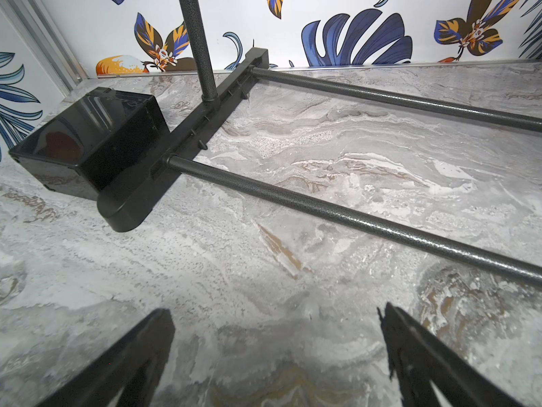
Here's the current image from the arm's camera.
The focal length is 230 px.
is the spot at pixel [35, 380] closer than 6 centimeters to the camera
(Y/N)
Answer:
N.
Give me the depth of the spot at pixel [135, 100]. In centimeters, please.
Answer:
Close to 22.1 centimeters.
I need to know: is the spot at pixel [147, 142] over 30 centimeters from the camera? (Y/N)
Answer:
N.
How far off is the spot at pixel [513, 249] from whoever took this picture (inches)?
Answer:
6.6 inches, roughly.
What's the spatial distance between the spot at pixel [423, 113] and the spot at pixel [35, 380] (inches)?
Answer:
Around 16.0 inches, point to point.
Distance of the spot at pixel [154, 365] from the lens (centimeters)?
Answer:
Looks like 8.9 centimeters.
